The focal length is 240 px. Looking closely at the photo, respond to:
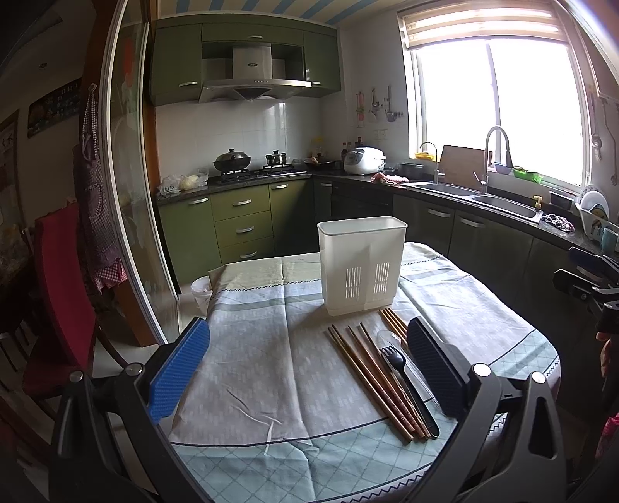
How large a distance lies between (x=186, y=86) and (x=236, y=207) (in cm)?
111.0

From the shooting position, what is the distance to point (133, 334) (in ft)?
4.213

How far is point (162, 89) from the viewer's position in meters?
1.245

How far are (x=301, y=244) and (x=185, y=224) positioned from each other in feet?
3.415

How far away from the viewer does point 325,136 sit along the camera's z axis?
2.379 m

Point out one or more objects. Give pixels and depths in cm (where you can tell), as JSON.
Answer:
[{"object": "white plastic utensil holder", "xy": [362, 267], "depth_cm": 38.2}, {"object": "pale green patterned cloth", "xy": [271, 348], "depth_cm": 35.1}, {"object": "glass sliding door", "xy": [131, 217]}, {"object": "black plastic fork", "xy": [406, 383], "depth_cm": 26.7}]

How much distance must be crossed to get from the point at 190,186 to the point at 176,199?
243mm

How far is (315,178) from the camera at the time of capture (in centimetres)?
194.7

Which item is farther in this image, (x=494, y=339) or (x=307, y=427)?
(x=494, y=339)

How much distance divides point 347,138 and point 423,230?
1.424 m

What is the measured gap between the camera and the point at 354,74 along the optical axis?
1818mm

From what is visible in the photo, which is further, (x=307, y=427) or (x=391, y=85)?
(x=391, y=85)

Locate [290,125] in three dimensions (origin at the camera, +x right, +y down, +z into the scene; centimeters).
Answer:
(-17.7, -135.4, 226.0)

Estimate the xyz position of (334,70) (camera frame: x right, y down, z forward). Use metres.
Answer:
(0.271, -1.817, 1.842)

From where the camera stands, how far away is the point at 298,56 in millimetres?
1711

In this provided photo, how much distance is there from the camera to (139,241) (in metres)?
0.904

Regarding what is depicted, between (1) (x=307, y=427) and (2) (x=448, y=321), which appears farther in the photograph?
(2) (x=448, y=321)

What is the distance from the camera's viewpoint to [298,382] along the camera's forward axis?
290 mm
